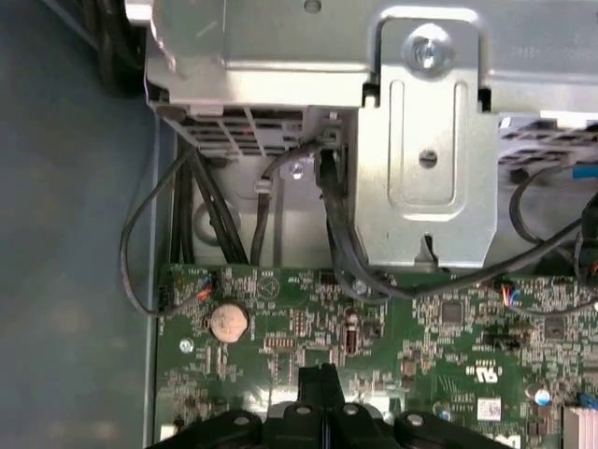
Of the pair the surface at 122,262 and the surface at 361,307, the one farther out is the surface at 361,307.
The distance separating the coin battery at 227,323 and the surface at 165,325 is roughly 3.6 cm.
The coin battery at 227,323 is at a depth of 19.9 cm.
